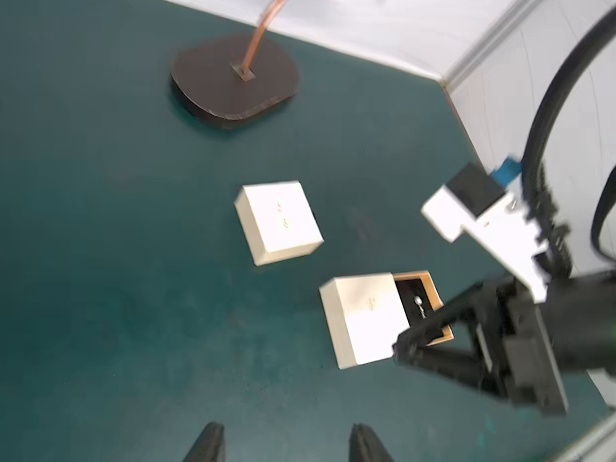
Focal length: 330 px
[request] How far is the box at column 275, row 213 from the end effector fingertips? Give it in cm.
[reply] Straight-line range from the fingertips to the box at column 275, row 213: 30.1 cm.
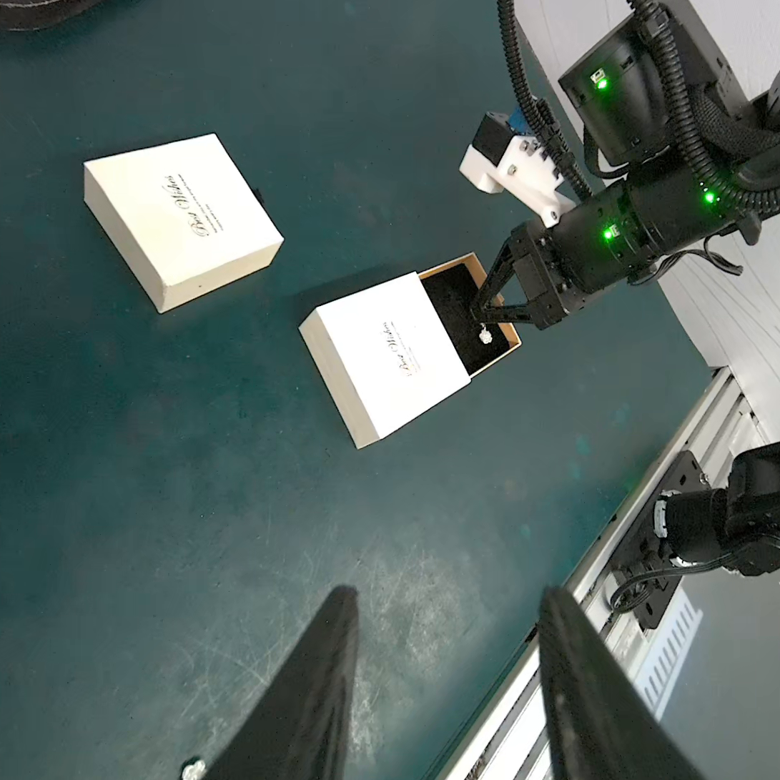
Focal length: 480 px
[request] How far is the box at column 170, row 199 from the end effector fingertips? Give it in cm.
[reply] Straight-line range from the fingertips to the box at column 170, row 199: 27.8 cm.
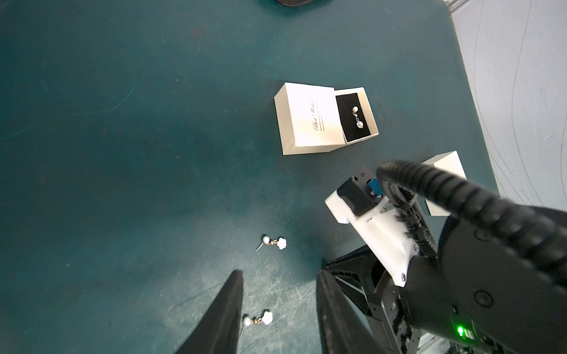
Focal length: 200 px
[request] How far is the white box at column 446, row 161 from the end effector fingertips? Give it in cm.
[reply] Straight-line range from the fingertips to the white box at column 446, row 161: 41.2 cm.
